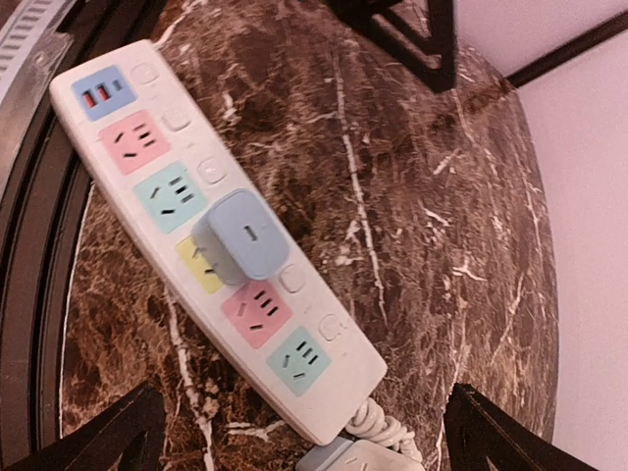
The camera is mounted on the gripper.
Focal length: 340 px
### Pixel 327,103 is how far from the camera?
Pixel 327,103 sits about 30.1 cm away.

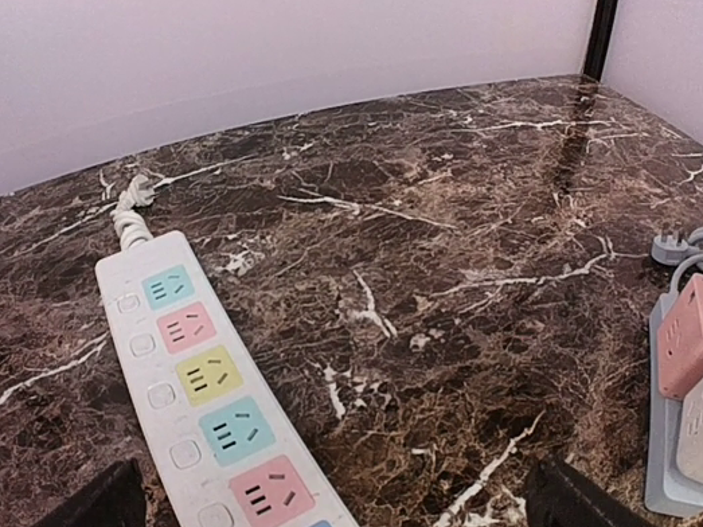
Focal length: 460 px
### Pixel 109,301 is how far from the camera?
Pixel 109,301 sits about 29.8 cm away.

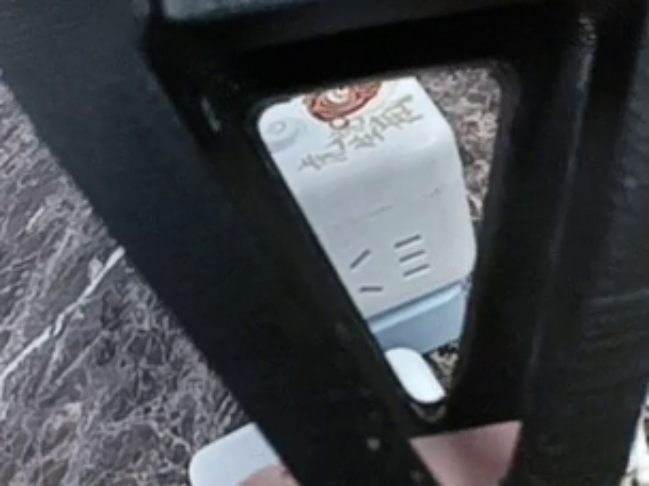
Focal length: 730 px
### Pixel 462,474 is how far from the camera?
Pixel 462,474 sits about 7.5 cm away.

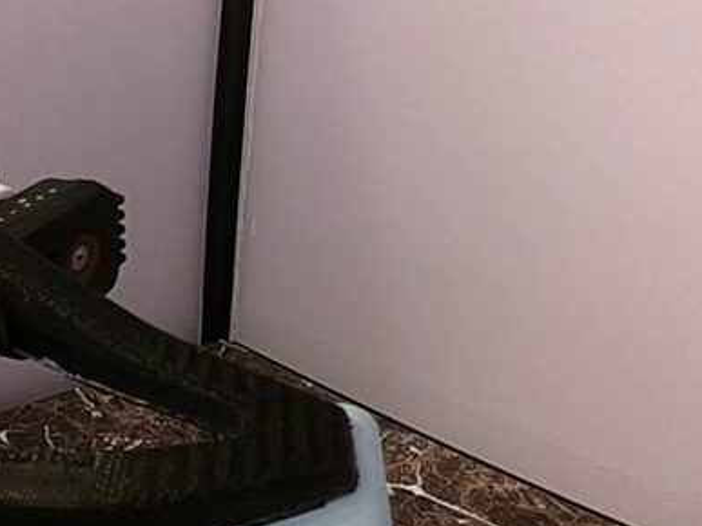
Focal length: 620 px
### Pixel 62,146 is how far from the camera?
Pixel 62,146 sits about 60.5 cm away.

